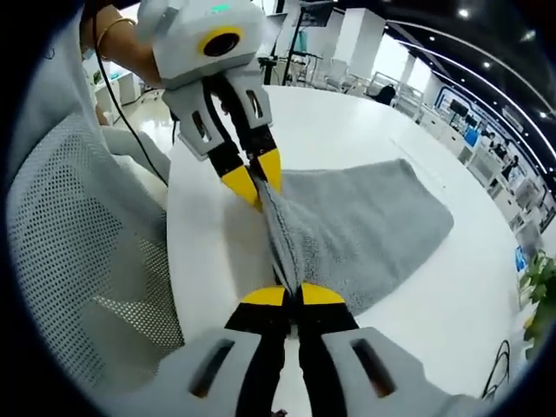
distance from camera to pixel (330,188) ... 24.5 cm
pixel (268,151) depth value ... 15.4 cm
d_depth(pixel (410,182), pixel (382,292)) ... 13.4 cm
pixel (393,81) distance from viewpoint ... 207.8 cm
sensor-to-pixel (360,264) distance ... 17.6 cm
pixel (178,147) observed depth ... 27.4 cm
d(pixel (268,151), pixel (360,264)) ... 14.6 cm
